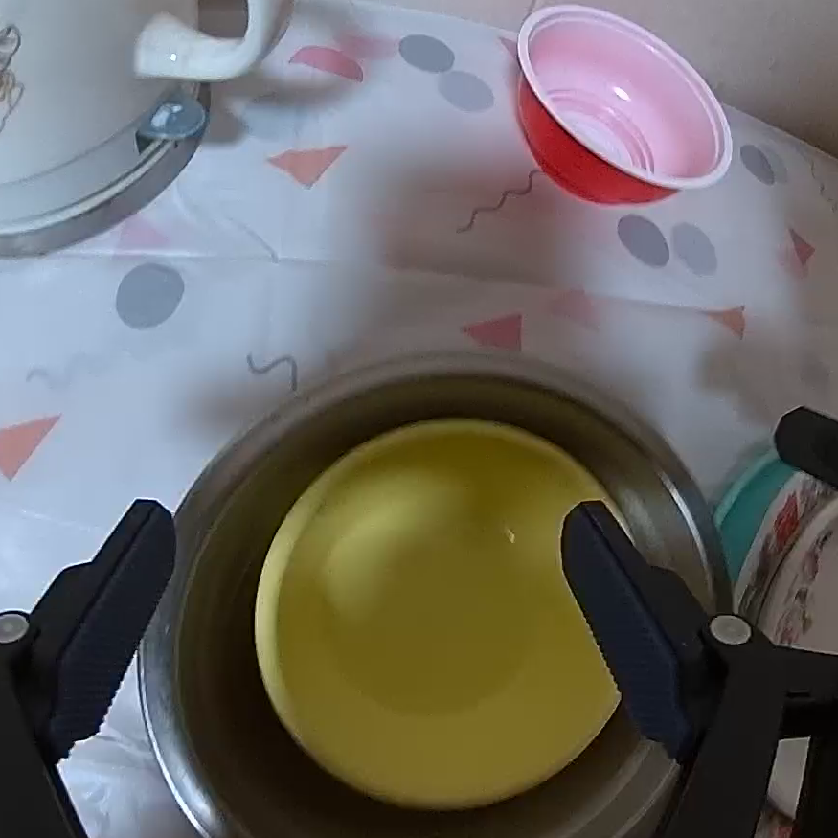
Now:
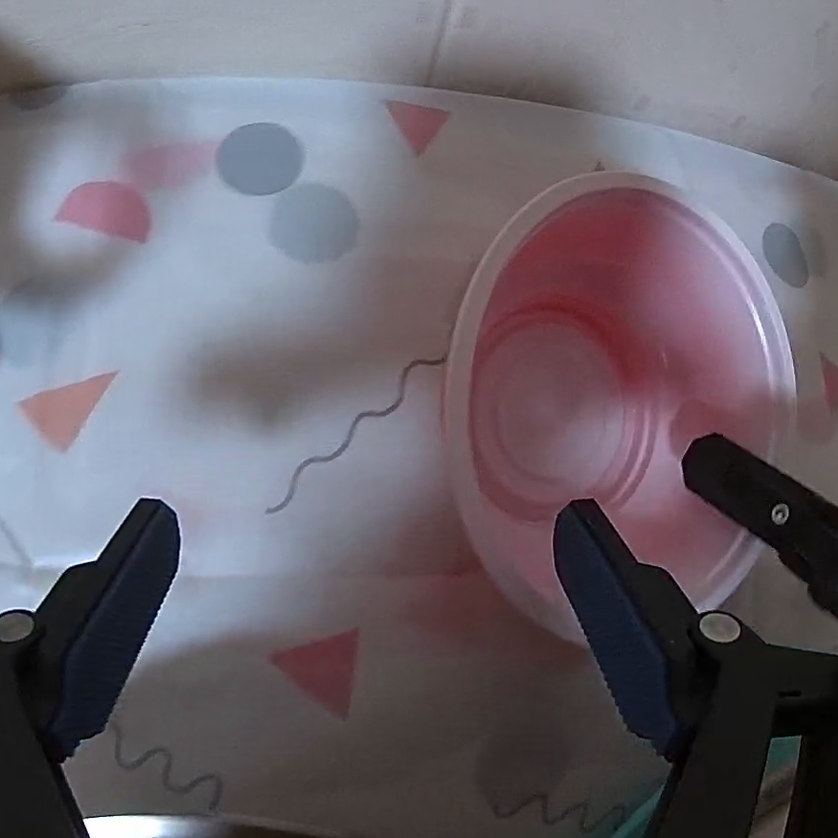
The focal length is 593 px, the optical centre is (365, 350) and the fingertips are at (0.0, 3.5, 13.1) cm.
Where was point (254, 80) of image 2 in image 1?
[414, 11]
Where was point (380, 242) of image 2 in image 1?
[506, 106]
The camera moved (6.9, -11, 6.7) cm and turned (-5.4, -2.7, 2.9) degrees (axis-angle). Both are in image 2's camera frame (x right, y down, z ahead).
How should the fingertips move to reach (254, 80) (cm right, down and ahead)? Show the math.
Same point in image 1: (414, 11)
Lens distortion: too large to triangulate
Estimated depth ~ 18.9 cm
Right of the camera ~ -3.9 cm
Down from the camera ~ -9.4 cm
From the fingertips = (right, down, depth) - fingertips = (-3.9, -9.4, 18.9) - (0.0, 3.5, 13.1) = (-3.9, -12.9, 5.8) cm
Between the fingers? no
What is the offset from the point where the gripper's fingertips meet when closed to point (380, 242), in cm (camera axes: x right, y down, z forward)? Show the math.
Same point in image 1: (506, 106)
Lens distortion: too large to triangulate
Estimated depth ~ 17.5 cm
Right of the camera = (x - centre x) * depth / focal length = (380 - 365) * 17.5 / 593 = 0.4 cm
Down from the camera = (y - centre y) * depth / focal length = (242 - 350) * 17.5 / 593 = -3.2 cm
From the fingertips = (right, down, depth) - fingertips = (0.4, -3.2, 17.5) - (0.0, 3.5, 13.1) = (0.4, -6.7, 4.4) cm
Between the fingers? no
